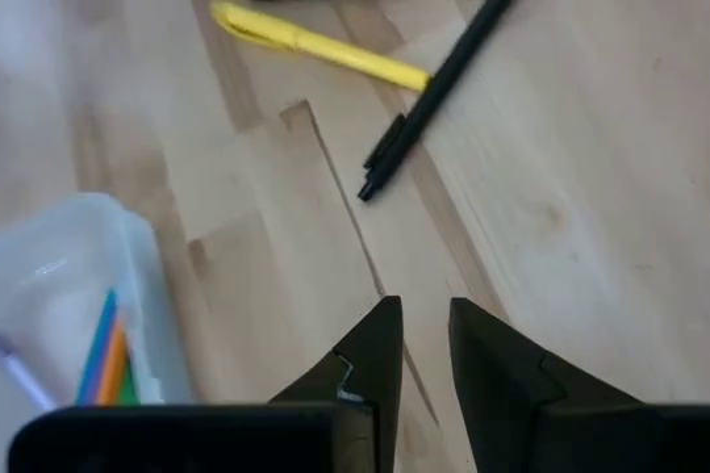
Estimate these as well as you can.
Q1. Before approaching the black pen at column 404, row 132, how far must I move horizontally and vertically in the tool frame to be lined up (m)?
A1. The alignment correction needed for the black pen at column 404, row 132 in gripper coordinates is 0.002 m to the left and 0.035 m up.

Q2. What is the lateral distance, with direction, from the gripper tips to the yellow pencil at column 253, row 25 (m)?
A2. 0.082 m to the left, approximately.

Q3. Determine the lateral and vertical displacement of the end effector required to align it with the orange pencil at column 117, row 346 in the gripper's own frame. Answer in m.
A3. The gripper should go 0.131 m to the left and 0.054 m down.

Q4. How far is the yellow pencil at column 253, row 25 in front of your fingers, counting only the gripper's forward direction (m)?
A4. Looks like 0.155 m.

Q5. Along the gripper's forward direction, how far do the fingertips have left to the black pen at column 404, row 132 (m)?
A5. Around 0.104 m forward.

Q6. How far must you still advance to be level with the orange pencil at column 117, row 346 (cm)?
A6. Approximately 6.6 cm.

